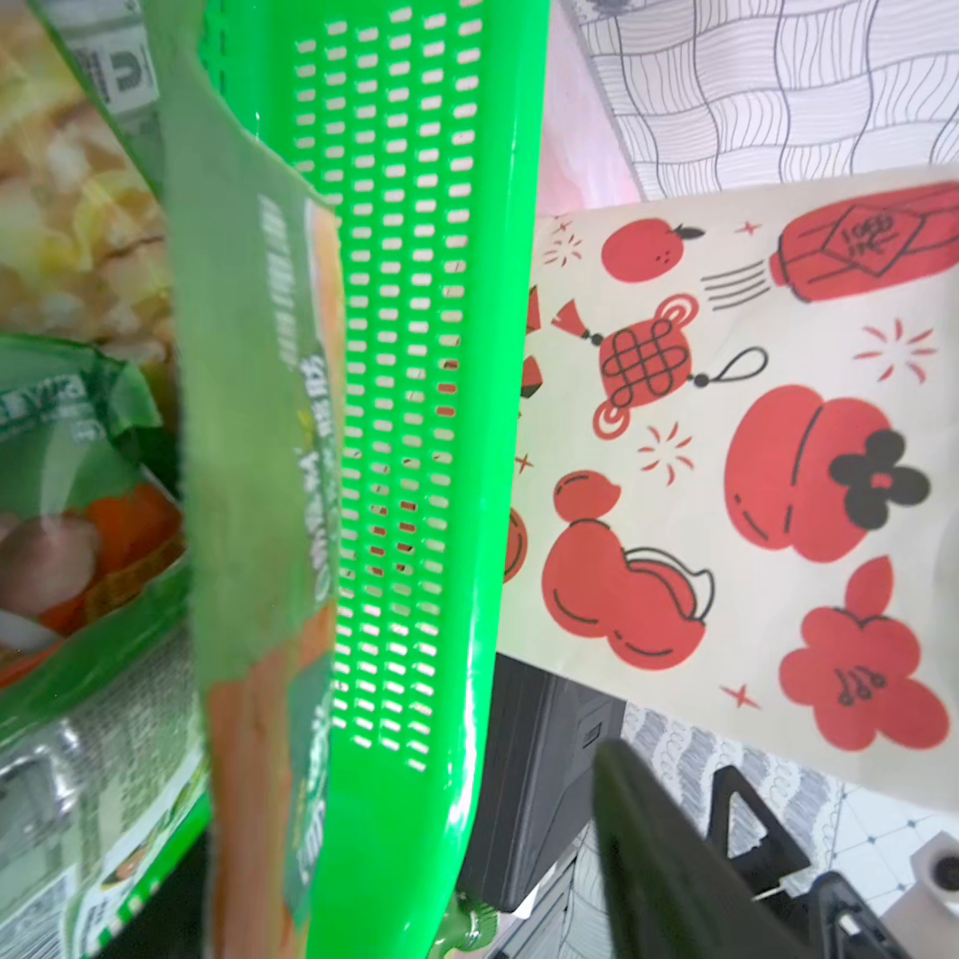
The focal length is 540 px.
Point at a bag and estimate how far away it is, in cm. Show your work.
Pixel: (848, 521)
Endpoints: (830, 772), (883, 173)
Size in the image = √((883 − 830)² + (772 − 173)²) = 601 px
Real size ≈ 19.5 cm
Depth = focal length × real size / size in the image = 540 × 19.5 / 601 = 17.5 cm
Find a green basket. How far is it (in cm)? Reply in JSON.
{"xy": [389, 94], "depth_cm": 17.5}
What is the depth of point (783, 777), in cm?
60.1
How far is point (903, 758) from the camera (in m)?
0.155
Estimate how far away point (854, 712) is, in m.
0.163
